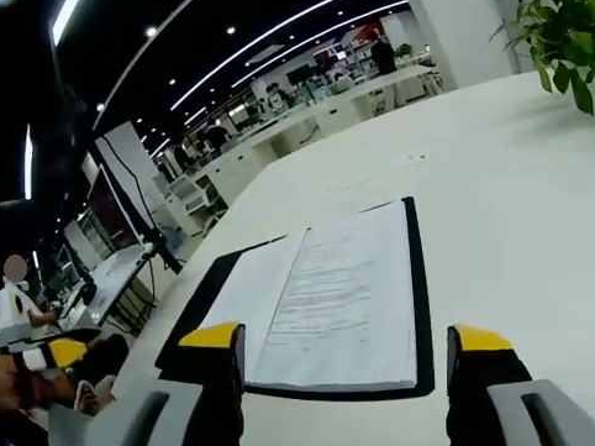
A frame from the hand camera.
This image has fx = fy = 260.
- Is it pixel x=196, y=188 or pixel x=480, y=159 that's closer to the camera? Tell me briefly.
- Pixel x=480, y=159 is closer to the camera.
- What's the distance between pixel x=322, y=109 and pixel x=180, y=137? Tell me briefly.
- Roughly 466 cm.
- Pixel x=196, y=188 is how far from pixel x=480, y=159? Tell me briefly.
- It comes to 328 cm.
- Which one's further back, pixel x=180, y=137 or pixel x=322, y=109? Tell me briefly.
- Looks like pixel x=180, y=137.
- So which is further, pixel x=219, y=98 or pixel x=480, y=103? Tell me briefly.
- Pixel x=219, y=98, it's more distant.
- Now find how far pixel x=480, y=103 is from pixel x=219, y=98. Tell me briefly.
- 630 cm or so.
- What's the camera depth reading for pixel x=488, y=38? Tell me briefly.
- Pixel x=488, y=38 sits about 159 cm away.
